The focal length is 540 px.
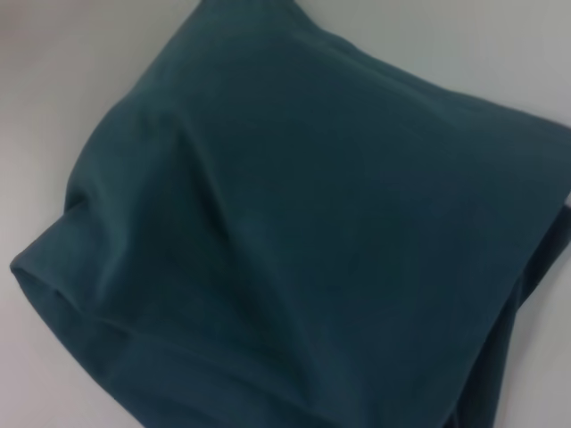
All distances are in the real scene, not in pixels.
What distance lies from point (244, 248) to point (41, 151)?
0.521 feet

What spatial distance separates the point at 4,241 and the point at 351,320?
8.74 inches

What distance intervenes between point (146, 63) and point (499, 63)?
230 millimetres

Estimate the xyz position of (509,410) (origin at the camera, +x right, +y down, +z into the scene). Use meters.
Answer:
(0.116, 0.104, 0.290)

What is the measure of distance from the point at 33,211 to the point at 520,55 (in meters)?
0.324

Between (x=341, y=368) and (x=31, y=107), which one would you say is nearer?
(x=341, y=368)

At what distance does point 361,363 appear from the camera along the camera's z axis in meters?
0.290

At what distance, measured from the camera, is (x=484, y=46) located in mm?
348

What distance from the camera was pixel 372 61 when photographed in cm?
35.2

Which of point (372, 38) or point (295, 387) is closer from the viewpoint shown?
point (295, 387)

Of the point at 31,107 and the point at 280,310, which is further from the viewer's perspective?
the point at 31,107

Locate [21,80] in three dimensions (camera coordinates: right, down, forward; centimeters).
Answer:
(-18.5, -9.3, 37.5)

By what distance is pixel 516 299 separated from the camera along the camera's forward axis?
0.989ft

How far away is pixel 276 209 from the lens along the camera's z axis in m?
0.317

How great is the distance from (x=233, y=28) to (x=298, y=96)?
6.9 centimetres

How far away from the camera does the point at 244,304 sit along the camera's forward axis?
304mm

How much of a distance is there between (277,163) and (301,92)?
5.0 centimetres

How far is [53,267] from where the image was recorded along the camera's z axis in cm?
30.7

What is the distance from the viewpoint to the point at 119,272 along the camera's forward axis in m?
0.299

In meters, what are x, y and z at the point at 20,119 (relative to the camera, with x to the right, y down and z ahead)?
(-0.182, -0.065, 0.367)

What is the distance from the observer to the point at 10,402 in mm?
311
